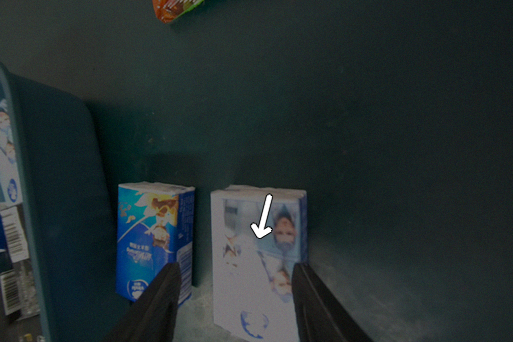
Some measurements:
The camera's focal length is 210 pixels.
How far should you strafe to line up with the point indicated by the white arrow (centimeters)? 1.6 right
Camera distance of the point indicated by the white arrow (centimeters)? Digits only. 10.7
